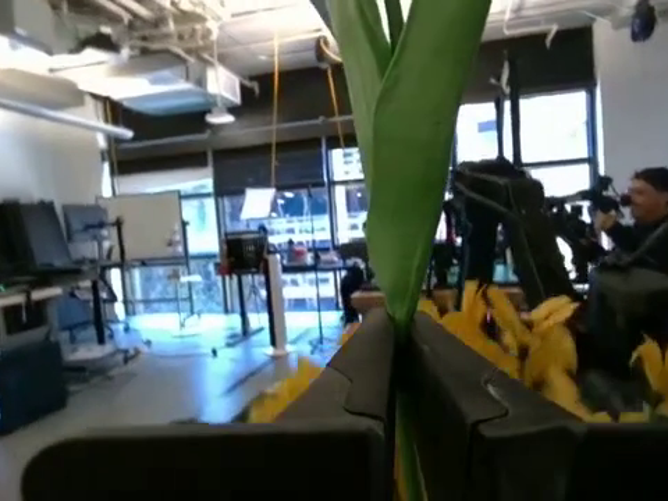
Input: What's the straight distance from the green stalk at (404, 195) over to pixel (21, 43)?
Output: 3.91 m
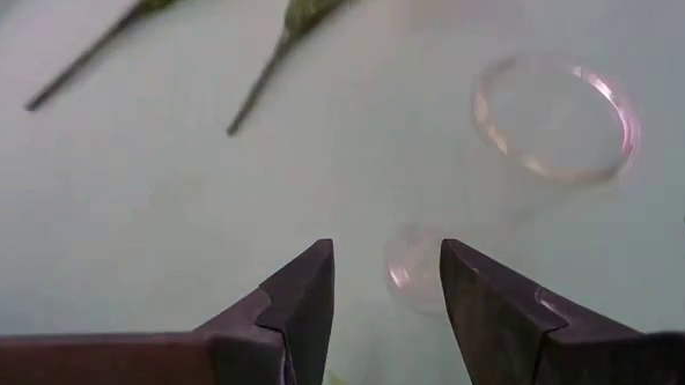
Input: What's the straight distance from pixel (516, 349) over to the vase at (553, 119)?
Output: 0.27 m
